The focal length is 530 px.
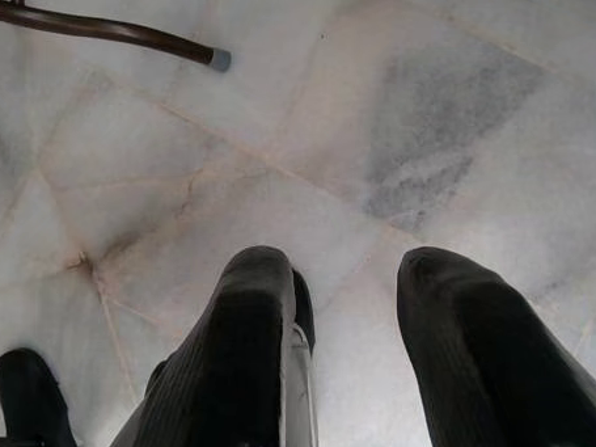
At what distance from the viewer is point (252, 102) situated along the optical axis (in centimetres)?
66.6

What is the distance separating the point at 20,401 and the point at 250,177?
38.5 centimetres

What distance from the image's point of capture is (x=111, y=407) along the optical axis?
2.112 feet

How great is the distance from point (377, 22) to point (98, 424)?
60.8 centimetres

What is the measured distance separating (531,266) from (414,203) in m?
0.153

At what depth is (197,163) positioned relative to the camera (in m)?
0.662

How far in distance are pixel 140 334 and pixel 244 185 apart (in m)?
0.226

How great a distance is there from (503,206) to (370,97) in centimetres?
20.6

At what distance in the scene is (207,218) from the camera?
657mm

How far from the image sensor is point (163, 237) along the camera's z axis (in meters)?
0.657

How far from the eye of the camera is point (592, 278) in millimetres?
635

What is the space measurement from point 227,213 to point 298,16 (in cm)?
26.5

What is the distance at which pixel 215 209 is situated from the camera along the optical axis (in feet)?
2.156

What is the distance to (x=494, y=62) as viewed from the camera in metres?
0.657

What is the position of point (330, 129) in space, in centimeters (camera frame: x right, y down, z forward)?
(4.0, -11.6, 65.9)

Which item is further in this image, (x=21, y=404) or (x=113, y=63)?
(x=113, y=63)

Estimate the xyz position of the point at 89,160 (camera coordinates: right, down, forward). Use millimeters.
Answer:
(-268, -81, 667)

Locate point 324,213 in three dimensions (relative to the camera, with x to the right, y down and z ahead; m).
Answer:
(0.031, -0.012, 0.651)

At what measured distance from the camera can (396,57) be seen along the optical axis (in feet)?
2.176
